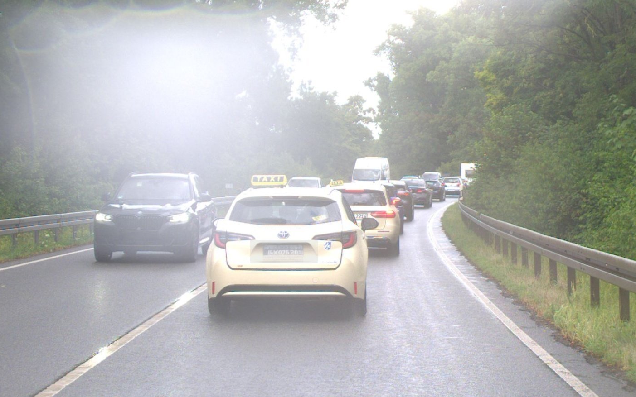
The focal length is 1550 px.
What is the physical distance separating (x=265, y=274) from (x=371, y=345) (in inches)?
83.0

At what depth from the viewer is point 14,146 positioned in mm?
46236

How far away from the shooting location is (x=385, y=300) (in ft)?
65.0

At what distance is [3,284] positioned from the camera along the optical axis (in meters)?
22.5

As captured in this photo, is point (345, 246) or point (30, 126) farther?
point (30, 126)

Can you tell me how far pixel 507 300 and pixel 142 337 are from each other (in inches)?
243

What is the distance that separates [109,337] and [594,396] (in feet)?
18.2

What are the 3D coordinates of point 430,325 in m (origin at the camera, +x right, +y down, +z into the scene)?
(1.19, 1.34, 16.41)

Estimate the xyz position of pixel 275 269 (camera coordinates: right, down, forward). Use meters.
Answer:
(-0.44, 0.73, 16.10)

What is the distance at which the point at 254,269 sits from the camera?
16.1m

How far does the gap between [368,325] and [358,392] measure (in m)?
5.26

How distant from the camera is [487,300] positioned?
1975 centimetres

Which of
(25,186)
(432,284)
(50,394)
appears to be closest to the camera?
(50,394)

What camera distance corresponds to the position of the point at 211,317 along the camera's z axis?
658 inches

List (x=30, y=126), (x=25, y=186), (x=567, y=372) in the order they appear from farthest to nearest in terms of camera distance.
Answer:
(x=30, y=126) > (x=25, y=186) > (x=567, y=372)

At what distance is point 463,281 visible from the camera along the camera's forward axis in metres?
23.7

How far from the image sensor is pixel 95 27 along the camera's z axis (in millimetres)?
46516

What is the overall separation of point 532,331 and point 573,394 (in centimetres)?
495

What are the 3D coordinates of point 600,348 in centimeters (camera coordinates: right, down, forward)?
(245, 129, 1346)

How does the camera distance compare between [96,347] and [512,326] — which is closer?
[96,347]

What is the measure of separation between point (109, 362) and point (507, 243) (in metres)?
19.7

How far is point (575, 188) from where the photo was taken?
1349 inches

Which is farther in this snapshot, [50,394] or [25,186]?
[25,186]
